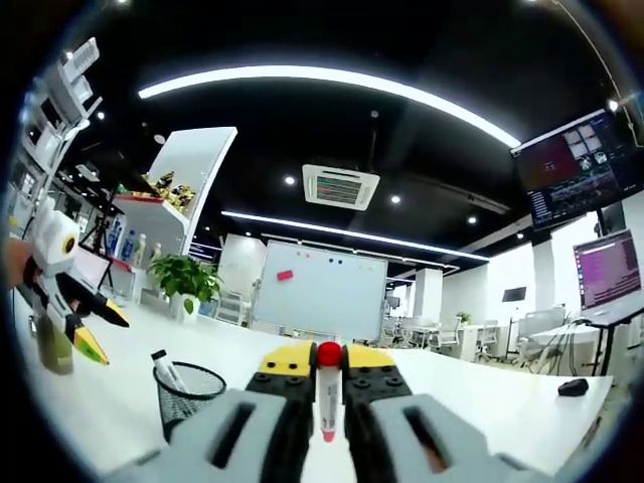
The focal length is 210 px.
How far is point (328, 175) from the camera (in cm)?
251.4
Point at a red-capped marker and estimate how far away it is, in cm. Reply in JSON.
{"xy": [329, 351], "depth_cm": 10.0}
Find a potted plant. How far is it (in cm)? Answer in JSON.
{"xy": [191, 282], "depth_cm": 74.5}
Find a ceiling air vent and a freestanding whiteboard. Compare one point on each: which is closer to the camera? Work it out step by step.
Ceiling air vent: at (334, 186), depth ≈ 272.4 cm
Freestanding whiteboard: at (334, 292), depth ≈ 142.8 cm
Depths: 142.8 < 272.4
Answer: freestanding whiteboard
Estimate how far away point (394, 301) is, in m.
5.729
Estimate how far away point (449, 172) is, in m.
2.825
